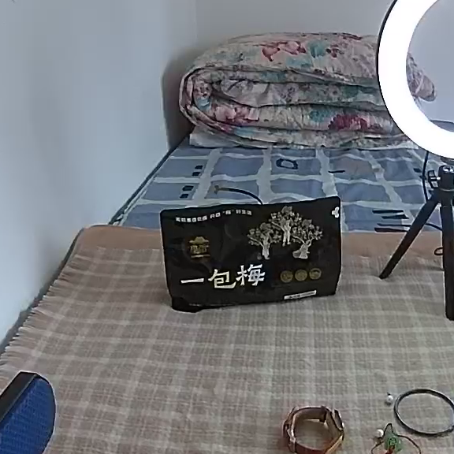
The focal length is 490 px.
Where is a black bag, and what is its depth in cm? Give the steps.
Position in the image: (228, 254)
Edge pixels: (165, 261), (340, 248)
Apparent size = sqrt((340 - 165)^2 + (261 - 248)^2) = 175 px
True size ≈ 23.6 cm
Distance = focal length * true size / apparent size = 490 * 23.6 / 175 = 66.1 cm
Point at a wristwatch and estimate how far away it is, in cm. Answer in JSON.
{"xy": [303, 414], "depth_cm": 46.7}
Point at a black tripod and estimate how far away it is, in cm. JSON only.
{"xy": [443, 198], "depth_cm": 62.7}
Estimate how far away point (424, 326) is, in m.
0.610
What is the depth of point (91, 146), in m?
0.873
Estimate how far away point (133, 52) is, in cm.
106.3
